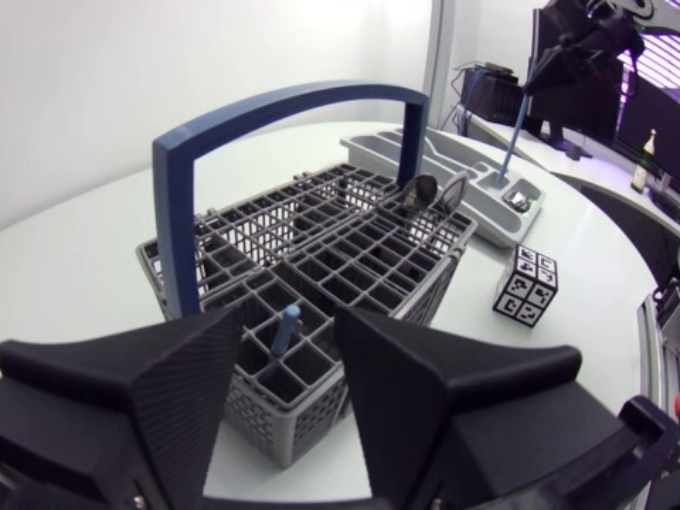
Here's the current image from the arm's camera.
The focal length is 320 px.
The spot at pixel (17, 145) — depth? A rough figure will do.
30 cm.
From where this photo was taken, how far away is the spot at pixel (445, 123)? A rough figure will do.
147 cm.
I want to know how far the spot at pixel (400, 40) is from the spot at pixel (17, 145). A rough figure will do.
121 cm.
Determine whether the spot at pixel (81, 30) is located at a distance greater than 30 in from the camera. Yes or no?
No.
